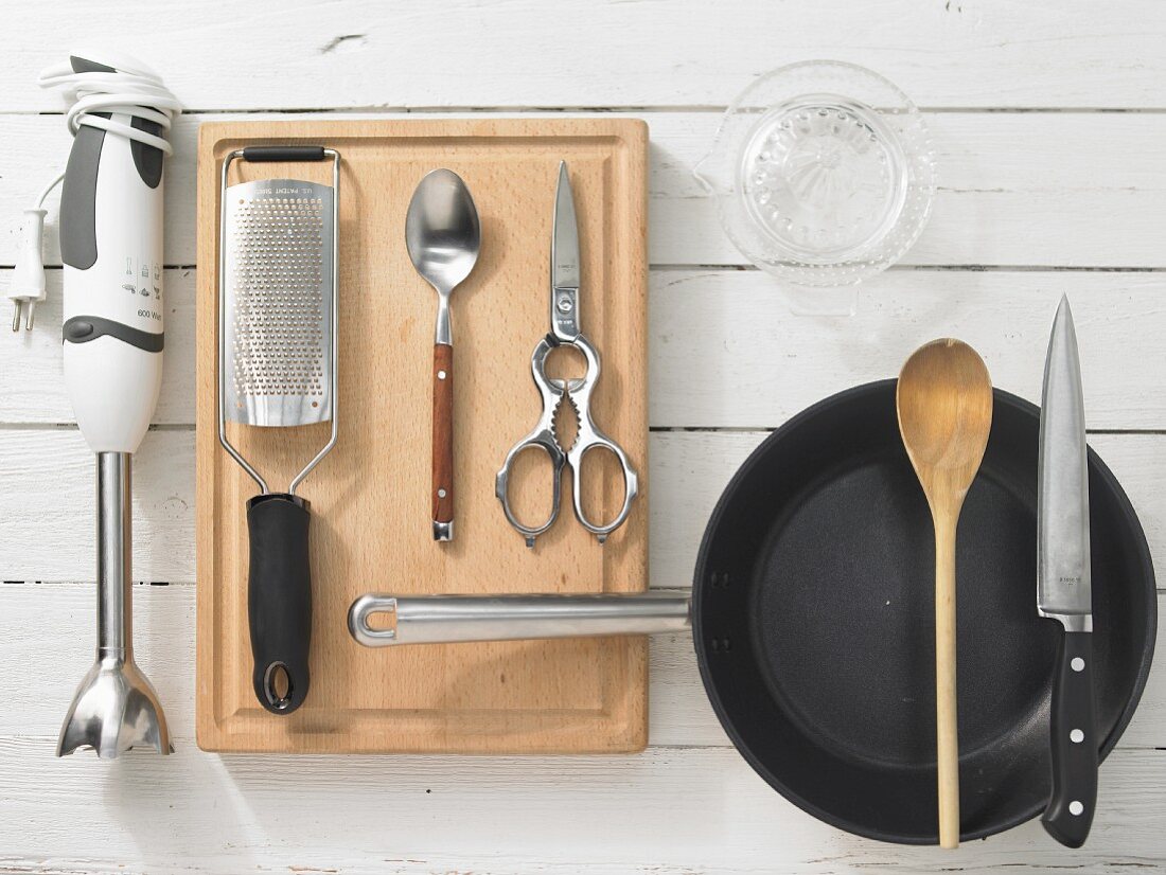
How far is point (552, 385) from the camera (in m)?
0.65
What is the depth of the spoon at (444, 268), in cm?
65.1
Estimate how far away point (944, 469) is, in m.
0.61
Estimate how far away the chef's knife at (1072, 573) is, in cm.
58.1
